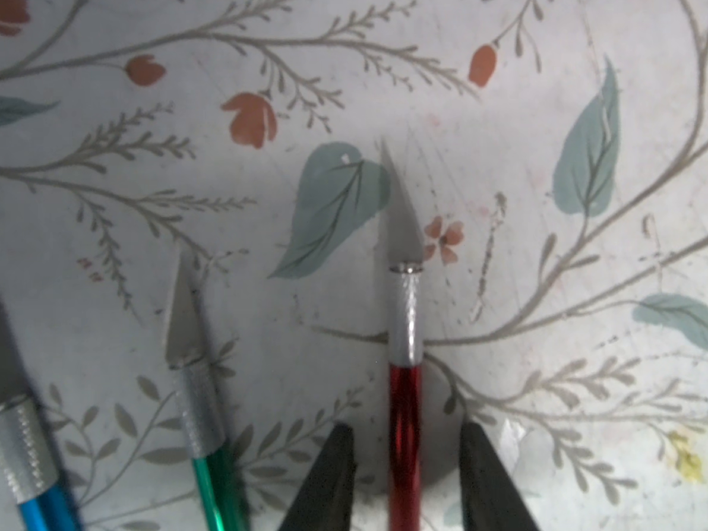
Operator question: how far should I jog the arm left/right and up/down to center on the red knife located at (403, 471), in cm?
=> 0.0 left / 0.4 down
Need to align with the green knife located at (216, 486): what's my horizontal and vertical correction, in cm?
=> 4.3 left / 0.4 down
